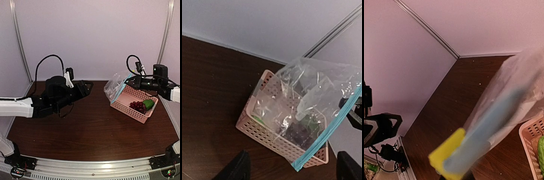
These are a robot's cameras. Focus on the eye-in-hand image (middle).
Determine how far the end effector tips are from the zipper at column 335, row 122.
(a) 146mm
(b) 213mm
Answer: a
